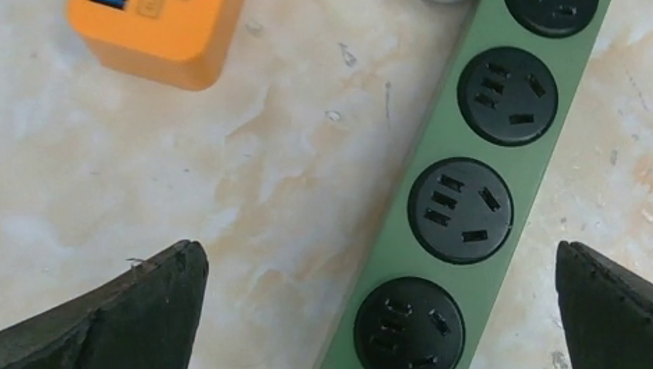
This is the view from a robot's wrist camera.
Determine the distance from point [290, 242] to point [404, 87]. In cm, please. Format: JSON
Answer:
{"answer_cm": 7.6}
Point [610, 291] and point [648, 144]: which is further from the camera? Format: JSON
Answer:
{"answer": "point [648, 144]"}
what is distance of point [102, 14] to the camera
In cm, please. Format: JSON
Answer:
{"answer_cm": 20.7}
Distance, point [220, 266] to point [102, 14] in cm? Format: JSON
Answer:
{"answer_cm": 9.6}
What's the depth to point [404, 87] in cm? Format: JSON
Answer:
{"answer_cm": 23.8}
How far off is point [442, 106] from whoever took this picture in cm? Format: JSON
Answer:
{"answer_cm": 20.7}
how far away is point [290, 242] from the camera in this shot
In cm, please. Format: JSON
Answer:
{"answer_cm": 22.8}
